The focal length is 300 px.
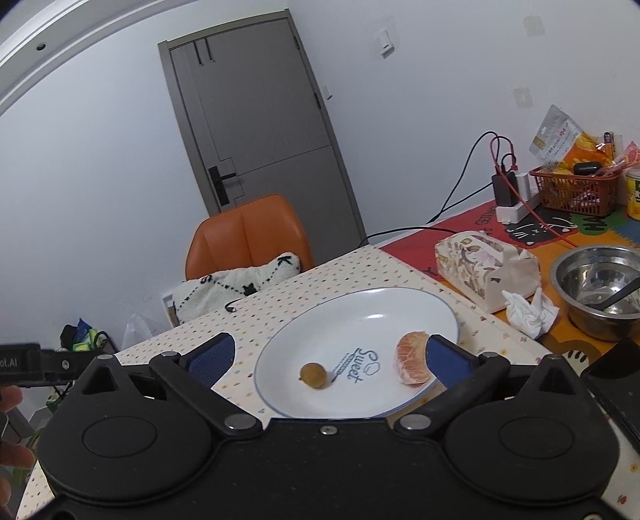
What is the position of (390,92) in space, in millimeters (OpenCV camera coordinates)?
(254, -713, 1074)

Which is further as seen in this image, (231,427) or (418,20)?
(418,20)

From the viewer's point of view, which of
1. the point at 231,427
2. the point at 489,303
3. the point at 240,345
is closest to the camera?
the point at 231,427

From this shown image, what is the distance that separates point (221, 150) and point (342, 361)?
1.629 metres

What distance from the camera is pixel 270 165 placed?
1.708 m

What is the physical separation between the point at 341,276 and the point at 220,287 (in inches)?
20.73

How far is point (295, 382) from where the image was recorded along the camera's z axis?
29.7 cm

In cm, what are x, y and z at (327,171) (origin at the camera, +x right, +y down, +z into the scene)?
(-0.6, -59.0, 182.8)

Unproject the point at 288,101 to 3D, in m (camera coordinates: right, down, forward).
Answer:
(-0.251, -1.012, 1.646)

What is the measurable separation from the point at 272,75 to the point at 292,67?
14.3 cm

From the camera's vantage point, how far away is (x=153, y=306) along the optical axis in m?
1.662

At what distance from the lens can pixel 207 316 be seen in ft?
1.894

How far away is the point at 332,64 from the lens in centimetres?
137.0

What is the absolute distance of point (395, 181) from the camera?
4.481 feet

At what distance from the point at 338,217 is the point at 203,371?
72.89 inches

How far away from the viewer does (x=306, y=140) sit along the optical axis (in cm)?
174.1

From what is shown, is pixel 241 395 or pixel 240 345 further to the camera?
pixel 240 345

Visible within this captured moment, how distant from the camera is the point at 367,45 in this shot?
102.9 centimetres

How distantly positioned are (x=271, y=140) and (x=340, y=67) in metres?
0.607

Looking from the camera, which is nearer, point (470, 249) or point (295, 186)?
point (470, 249)

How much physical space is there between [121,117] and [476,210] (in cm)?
193.2

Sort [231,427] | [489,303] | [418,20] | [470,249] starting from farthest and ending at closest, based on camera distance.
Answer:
1. [418,20]
2. [470,249]
3. [489,303]
4. [231,427]

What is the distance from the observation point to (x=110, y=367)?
0.230 feet
